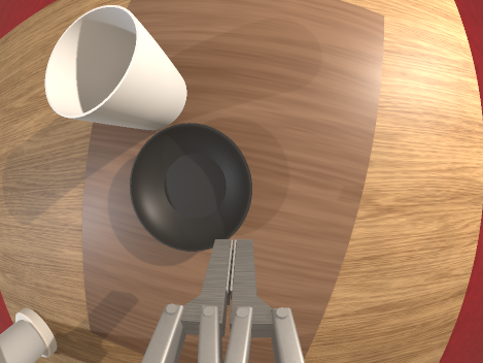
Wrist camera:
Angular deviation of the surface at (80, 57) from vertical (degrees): 2
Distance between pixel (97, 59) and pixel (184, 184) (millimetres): 129
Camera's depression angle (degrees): 84
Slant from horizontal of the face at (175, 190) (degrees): 0
